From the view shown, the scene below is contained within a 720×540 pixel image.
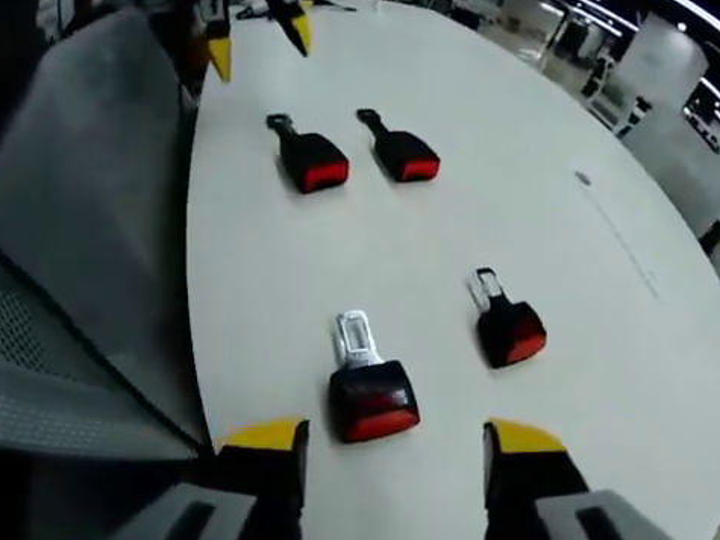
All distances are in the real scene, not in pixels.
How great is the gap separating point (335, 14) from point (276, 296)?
107.0cm

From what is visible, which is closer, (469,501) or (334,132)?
(469,501)

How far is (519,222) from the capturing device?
34.1 centimetres

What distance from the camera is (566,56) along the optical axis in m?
3.033

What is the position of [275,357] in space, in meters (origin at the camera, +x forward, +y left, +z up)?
(0.207, 0.058, -0.059)

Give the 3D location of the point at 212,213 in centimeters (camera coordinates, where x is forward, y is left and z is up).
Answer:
(26.6, 13.3, 5.2)

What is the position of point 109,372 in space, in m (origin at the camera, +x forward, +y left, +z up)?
(0.121, 0.129, -0.050)

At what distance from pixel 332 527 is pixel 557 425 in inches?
7.72

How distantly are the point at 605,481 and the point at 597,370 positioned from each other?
11.7 centimetres

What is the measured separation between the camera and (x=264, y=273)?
0.795ft

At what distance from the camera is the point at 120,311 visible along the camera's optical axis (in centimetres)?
15.2

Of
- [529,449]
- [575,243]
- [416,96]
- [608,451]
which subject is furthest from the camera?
[416,96]

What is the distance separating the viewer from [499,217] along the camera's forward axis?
0.337 meters

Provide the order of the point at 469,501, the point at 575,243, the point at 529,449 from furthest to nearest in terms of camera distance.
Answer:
the point at 575,243
the point at 469,501
the point at 529,449

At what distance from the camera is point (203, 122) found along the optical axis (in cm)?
34.6

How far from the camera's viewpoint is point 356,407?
6.90 inches

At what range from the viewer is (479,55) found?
32.69 inches

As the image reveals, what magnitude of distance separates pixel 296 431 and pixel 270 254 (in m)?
0.180

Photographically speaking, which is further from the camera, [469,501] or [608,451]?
[608,451]

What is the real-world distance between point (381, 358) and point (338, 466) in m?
0.081

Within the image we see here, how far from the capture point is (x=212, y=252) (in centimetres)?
24.4

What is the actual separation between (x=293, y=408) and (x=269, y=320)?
65mm

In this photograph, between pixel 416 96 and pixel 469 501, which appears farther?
pixel 416 96
